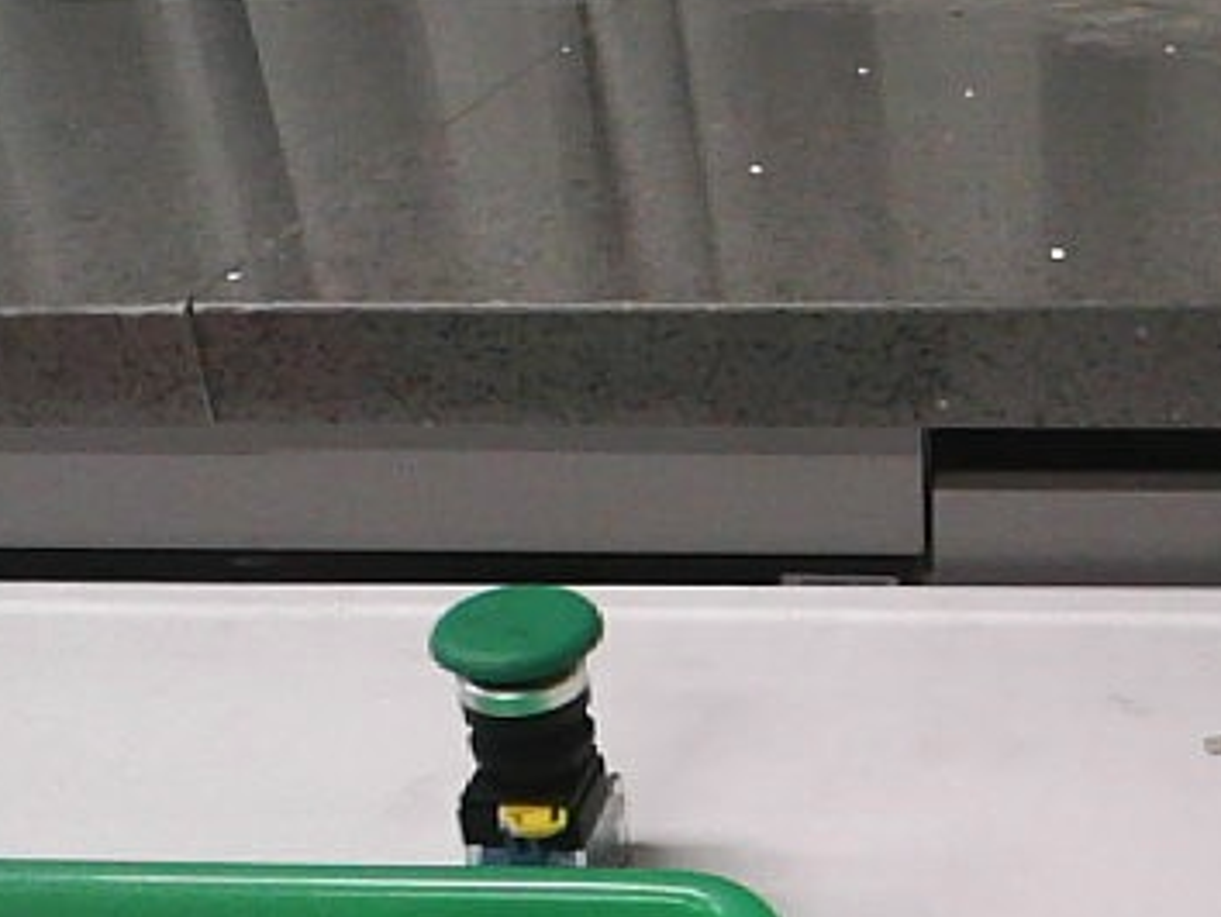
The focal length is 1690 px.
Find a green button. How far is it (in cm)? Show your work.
Location: (508, 639)
Opposite edges: (432, 637), (598, 637)
Span in pixels = 598 − 432 = 166 px
Real span ≈ 3.6 cm
Distance from the camera = focal length × real span / span in pixels = 1690 × 3.6 / 166 = 36.7 cm
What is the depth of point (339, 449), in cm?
55.0
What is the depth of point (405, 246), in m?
0.571
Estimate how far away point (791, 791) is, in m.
0.456
